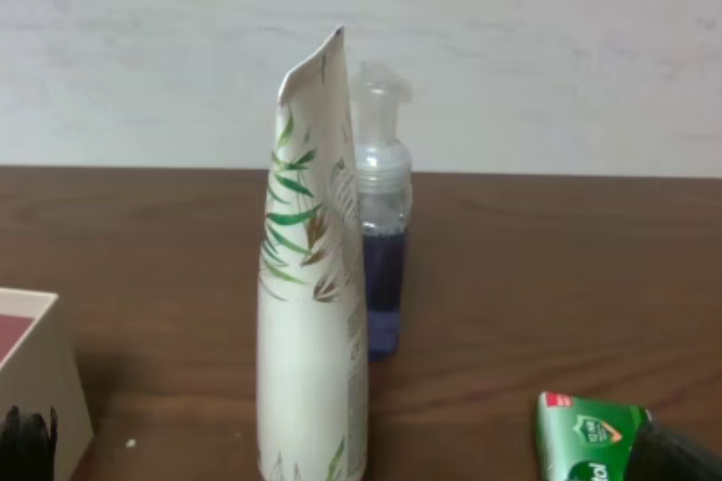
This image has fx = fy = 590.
- To widen the gap between the white leaf-printed tube and the green Dettol soap by moving only the green Dettol soap, should it be shoved left or right in the image?
- Right.
- Assuming grippers parked at each side edge of the image and the closer one picks things up, will the left gripper pick up the green Dettol soap?
- No.
